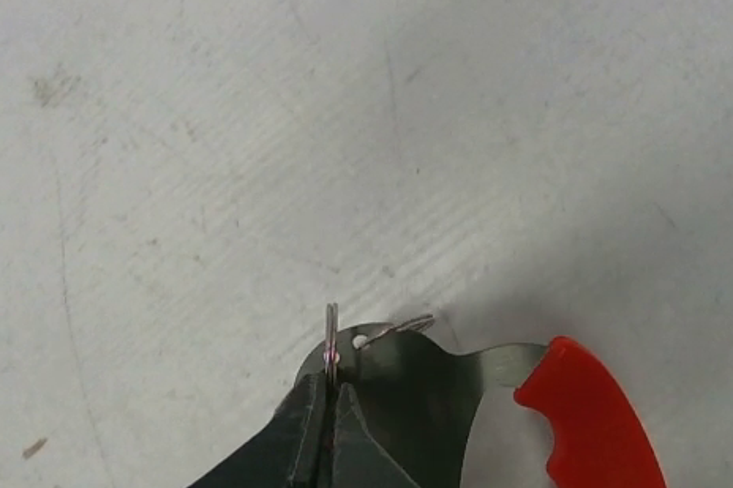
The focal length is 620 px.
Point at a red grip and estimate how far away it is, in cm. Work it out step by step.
Position in the image: (605, 472)
Endpoints: (548, 471), (642, 429)
Size in pixels = √((642 - 548)² + (471 - 429)²) = 103 px
Actual size ≈ 2.8 cm
Distance = focal length · actual size / size in pixels = 620 · 2.8 / 103 = 16.9 cm
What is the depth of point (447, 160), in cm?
18.8
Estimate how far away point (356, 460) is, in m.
0.094
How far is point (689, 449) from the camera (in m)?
0.176
